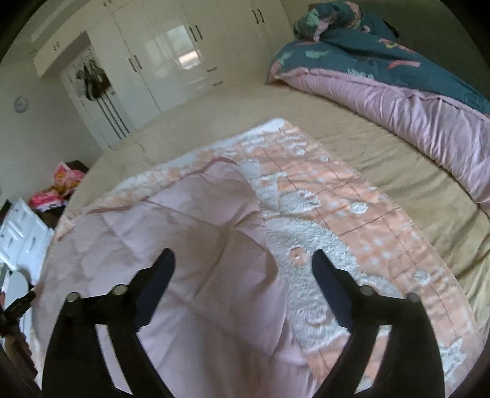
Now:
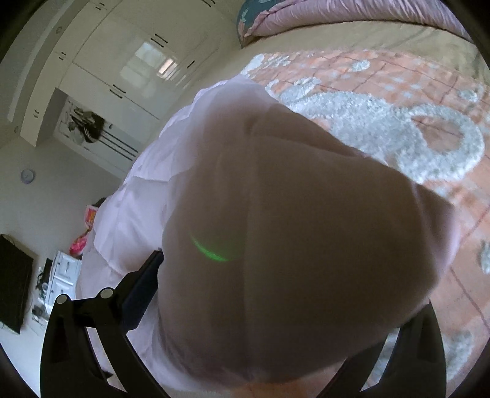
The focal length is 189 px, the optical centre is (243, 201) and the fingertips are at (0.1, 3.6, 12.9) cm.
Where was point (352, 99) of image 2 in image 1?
[333, 246]
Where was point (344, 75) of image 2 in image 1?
[341, 211]
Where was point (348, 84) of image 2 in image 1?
[339, 225]
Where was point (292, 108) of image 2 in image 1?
[285, 224]
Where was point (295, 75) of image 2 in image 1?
[302, 180]
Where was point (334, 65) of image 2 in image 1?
[339, 191]
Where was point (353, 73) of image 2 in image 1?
[349, 213]
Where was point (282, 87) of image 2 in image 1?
[286, 187]
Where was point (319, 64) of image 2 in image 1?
[328, 180]
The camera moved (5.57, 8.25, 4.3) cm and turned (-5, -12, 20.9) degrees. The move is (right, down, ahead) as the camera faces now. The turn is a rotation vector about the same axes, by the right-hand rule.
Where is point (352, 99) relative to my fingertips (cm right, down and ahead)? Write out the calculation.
Match in image 1: (333, 246)
Lens distortion: too large to triangulate
Depth ~ 13.4 cm
Right of the camera ~ 10.1 cm
Down from the camera ~ -9.4 cm
Offset = (right, down, depth) - fingertips = (10.1, -9.4, 13.4) - (0.1, 3.6, 12.9) = (10.0, -13.0, 0.5) cm
Between the fingers? no
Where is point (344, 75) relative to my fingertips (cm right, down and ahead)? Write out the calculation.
Match in image 1: (341, 211)
Lens distortion: too large to triangulate
Depth ~ 15.6 cm
Right of the camera ~ 11.6 cm
Down from the camera ~ -14.4 cm
Offset = (right, down, depth) - fingertips = (11.6, -14.4, 15.6) - (0.1, 3.6, 12.9) = (11.5, -18.0, 2.7) cm
Between the fingers? no
